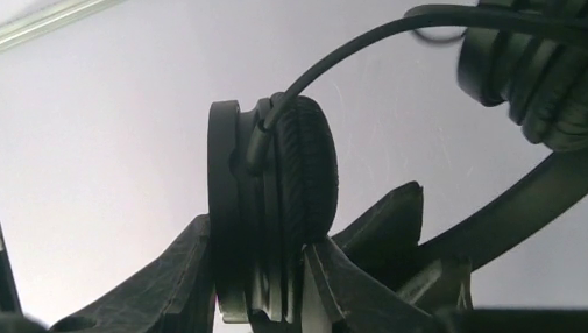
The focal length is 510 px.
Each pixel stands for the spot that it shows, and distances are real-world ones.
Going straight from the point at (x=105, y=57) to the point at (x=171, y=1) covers 0.151 m.
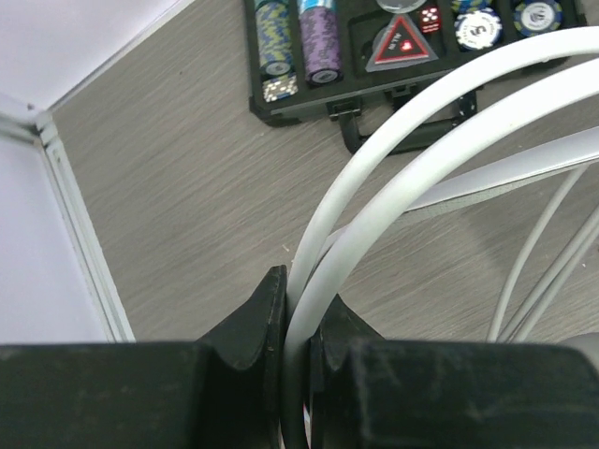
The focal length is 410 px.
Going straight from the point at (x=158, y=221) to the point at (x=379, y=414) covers 0.547 m.
